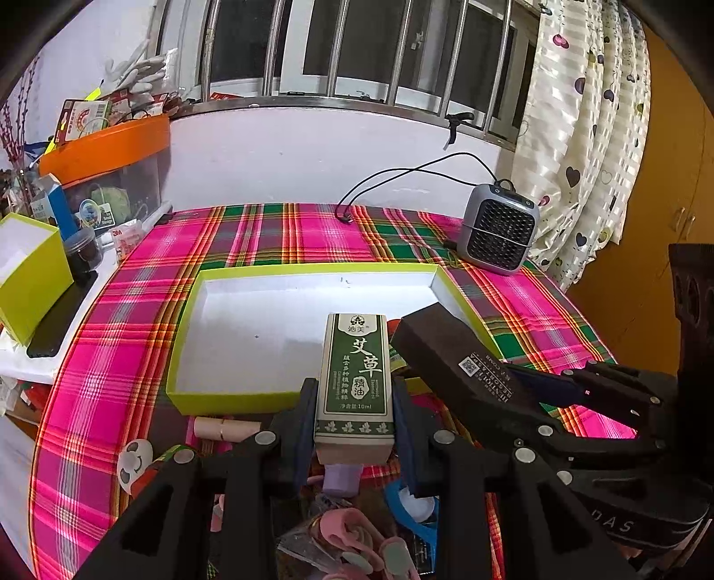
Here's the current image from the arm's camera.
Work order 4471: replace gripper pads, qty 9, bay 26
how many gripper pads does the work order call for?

It calls for 9 gripper pads.

depth of the green oil box at (x=354, y=370)
A rough figure will do.

12 centimeters or so.

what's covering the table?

It's covered with a bright pink plaid cloth with green and yellow in the pattern.

Checking: how far is the spot at (x=378, y=429) from my camera right now? A rough figure will do.

The camera is 10 centimeters from the spot at (x=378, y=429).

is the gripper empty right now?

No, it's holding something between its jaws.

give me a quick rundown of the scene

A black gripper is holding a small green and white carton with Chinese text over a table with a pink plaid cover. Behind it are a shallow white tray with lime green edges and a small grey appliance with a black grille, with assorted small items in front. A barred window, a patterned curtain and an orange-lidded storage bin are in the background.

Given the spot at (x=180, y=329) and the plaid cloth at (x=277, y=241), return the one farther from the camera.

The plaid cloth at (x=277, y=241) lies farther out.

